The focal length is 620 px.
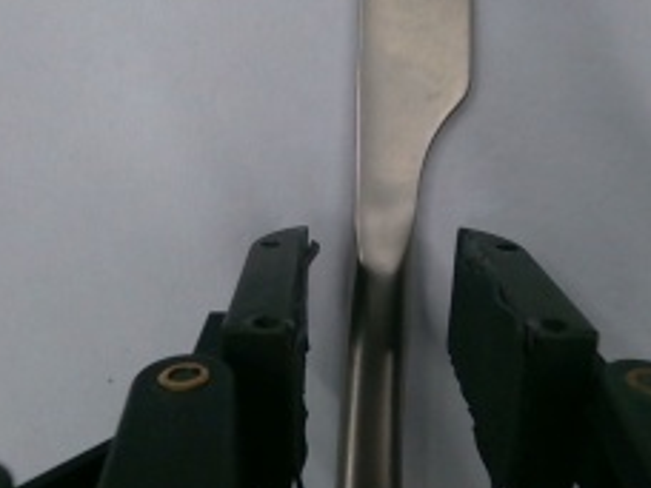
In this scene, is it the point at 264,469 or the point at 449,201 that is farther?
the point at 449,201

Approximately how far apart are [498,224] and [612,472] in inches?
2.32

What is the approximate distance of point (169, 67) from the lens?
114 mm

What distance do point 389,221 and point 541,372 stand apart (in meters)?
0.050

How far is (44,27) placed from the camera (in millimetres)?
114

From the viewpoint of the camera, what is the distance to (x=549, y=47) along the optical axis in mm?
113

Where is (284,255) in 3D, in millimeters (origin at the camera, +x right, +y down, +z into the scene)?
(-6, 2, 89)

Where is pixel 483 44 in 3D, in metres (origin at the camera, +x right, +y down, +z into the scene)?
(0.029, -0.037, 0.114)

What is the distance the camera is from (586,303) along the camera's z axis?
0.383 feet

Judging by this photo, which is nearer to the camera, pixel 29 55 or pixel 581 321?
pixel 581 321

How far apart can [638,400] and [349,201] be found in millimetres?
63

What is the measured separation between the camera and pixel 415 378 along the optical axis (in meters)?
0.117

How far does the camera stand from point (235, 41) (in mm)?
114

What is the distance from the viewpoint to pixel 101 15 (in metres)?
0.113

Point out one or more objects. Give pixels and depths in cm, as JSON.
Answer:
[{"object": "table knife", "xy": [406, 61], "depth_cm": 11.3}]

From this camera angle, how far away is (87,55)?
11.4 cm
